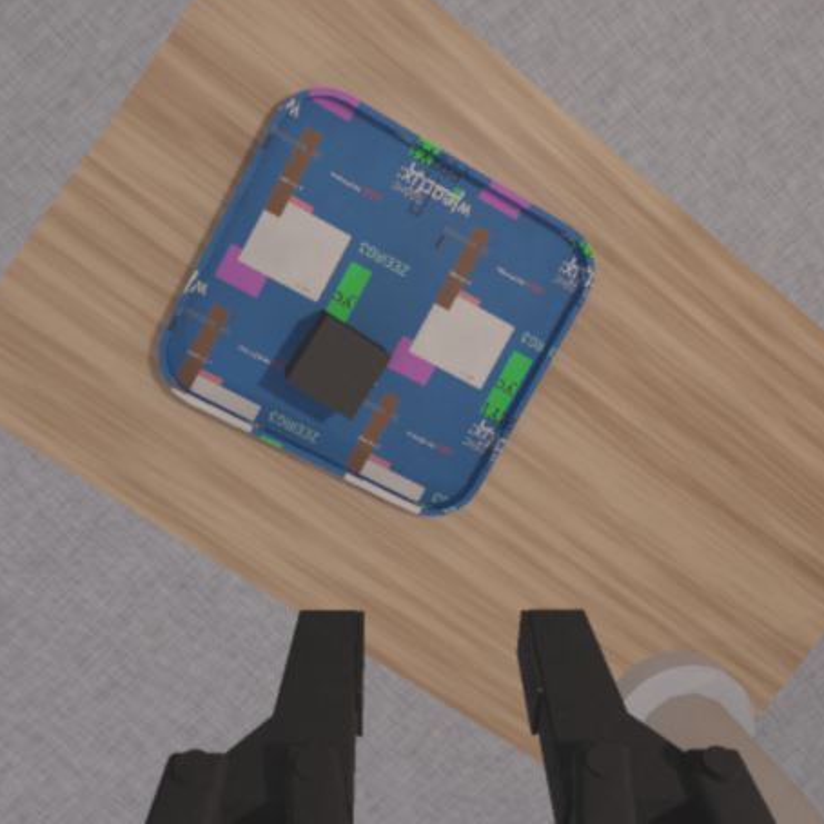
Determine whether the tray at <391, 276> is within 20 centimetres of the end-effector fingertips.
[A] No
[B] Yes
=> A
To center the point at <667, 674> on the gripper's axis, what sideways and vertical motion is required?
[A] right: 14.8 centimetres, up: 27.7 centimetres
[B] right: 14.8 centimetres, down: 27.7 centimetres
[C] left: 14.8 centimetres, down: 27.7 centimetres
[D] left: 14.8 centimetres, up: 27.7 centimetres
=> B
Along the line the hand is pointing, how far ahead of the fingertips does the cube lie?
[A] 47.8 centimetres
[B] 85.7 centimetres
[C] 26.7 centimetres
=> C
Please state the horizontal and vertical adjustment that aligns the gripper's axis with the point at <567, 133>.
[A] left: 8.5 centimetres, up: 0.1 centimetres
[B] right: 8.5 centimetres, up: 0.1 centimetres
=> B
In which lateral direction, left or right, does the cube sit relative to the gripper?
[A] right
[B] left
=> B
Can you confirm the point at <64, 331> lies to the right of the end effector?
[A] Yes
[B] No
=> B
